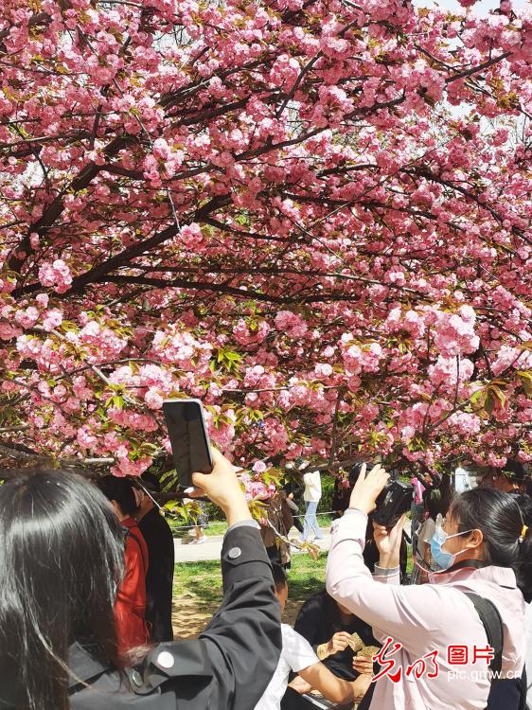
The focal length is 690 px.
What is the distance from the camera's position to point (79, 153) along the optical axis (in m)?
4.00

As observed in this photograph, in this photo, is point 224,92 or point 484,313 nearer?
point 224,92

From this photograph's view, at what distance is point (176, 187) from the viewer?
425 centimetres

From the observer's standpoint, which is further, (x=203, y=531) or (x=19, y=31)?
(x=203, y=531)

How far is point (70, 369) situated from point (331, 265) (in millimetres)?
2410

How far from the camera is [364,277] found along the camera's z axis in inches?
184

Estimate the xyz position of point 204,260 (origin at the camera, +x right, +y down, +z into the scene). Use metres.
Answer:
(-0.46, -0.70, 5.17)

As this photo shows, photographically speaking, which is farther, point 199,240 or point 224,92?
point 199,240

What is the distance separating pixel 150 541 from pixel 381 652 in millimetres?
1694

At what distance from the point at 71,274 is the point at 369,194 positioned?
6.71 ft

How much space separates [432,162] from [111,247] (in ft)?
7.91

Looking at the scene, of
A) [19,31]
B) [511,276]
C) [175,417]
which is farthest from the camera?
[511,276]

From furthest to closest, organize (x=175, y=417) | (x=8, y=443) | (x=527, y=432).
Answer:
(x=527, y=432)
(x=8, y=443)
(x=175, y=417)

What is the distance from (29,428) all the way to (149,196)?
1662 millimetres

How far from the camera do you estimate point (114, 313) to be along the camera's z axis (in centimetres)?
479

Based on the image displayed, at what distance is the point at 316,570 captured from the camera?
10.7 meters

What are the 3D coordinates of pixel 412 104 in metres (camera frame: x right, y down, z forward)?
(0.74, -1.26, 3.49)

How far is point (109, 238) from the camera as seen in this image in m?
5.26

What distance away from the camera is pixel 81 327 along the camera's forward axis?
142 inches

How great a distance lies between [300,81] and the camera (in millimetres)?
3600

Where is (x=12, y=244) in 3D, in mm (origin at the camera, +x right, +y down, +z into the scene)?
(-1824, -794, 4992)

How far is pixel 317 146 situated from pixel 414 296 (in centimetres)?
122

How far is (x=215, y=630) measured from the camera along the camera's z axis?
3.78 ft
